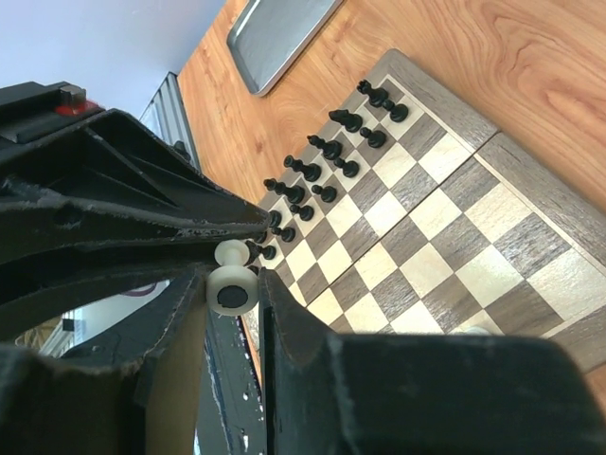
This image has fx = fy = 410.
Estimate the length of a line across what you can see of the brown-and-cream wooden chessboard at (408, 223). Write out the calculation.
Actual span ≈ 28.5 cm
Endpoints: (309, 145), (592, 368)
Apparent span = √((592 - 309)² + (368 - 145)²) = 360 px
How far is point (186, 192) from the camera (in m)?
0.165
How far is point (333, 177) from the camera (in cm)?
38.7
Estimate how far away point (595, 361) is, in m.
0.214
